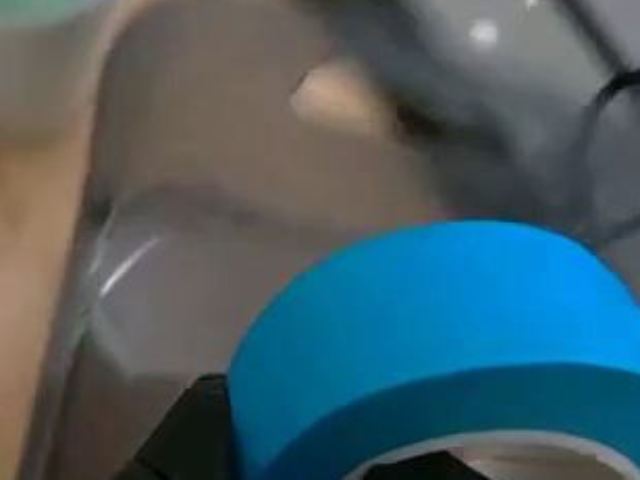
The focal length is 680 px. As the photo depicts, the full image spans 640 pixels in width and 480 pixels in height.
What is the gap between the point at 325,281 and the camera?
87 millimetres

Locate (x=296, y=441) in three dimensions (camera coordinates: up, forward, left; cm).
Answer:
(-2.1, 7.1, 0.3)

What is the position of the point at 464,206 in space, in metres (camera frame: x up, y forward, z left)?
(0.010, 0.226, -0.044)

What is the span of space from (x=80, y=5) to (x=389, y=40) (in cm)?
12.2

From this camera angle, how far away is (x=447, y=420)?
0.073 meters

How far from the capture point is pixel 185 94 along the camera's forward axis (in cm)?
19.7

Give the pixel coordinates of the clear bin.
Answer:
(154, 262)

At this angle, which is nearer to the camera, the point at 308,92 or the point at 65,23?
the point at 65,23

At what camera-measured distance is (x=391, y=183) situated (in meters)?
0.219

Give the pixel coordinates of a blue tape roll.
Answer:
(489, 406)

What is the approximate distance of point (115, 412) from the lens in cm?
17.0

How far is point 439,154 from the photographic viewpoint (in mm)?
227

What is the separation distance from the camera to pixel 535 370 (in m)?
0.071

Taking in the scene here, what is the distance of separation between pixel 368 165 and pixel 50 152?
0.097 meters

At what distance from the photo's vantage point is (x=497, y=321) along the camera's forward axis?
7.5cm

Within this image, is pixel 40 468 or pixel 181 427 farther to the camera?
pixel 40 468

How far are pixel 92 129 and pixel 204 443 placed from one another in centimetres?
13.3

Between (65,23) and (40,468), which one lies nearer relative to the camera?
(65,23)

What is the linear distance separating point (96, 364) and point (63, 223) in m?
0.040
